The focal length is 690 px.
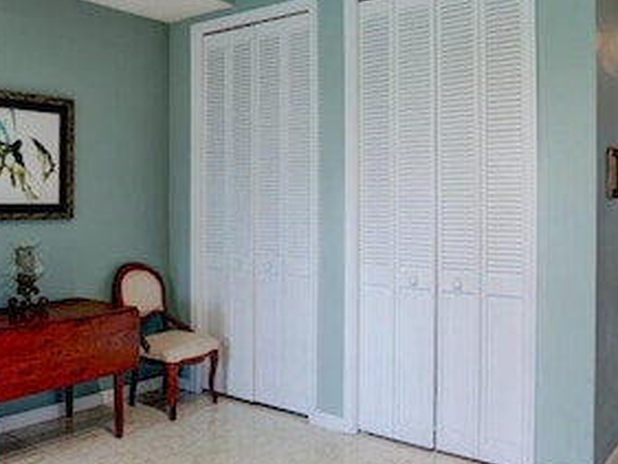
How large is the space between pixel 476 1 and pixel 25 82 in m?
2.46

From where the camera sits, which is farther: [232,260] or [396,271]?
[232,260]

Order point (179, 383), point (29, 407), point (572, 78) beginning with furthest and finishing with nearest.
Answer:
point (179, 383), point (29, 407), point (572, 78)

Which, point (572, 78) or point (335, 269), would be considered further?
point (335, 269)

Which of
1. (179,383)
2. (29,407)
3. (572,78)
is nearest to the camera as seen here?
(572,78)

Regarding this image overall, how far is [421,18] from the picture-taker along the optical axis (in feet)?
11.7

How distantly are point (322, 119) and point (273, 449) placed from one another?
5.97ft

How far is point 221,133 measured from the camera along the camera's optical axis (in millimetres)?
4409

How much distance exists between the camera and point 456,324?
11.7 ft

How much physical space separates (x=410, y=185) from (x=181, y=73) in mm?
1865

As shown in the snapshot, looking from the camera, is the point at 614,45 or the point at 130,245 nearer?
the point at 614,45

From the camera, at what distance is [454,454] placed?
143 inches

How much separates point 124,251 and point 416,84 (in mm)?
2115

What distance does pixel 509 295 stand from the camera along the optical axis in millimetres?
3423

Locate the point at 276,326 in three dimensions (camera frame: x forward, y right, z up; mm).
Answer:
(4250, -217, -575)

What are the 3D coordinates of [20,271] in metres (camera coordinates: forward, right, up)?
(3.52, -1.55, -0.21)

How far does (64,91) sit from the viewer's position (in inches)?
156

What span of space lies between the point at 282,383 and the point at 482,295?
4.59ft

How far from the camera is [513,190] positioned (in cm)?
337

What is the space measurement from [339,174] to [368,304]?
73cm

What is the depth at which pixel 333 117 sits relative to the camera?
3.90 metres

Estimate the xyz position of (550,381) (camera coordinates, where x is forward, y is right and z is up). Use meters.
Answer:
(3.33, 1.08, -0.67)

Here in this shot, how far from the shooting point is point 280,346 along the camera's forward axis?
13.9ft
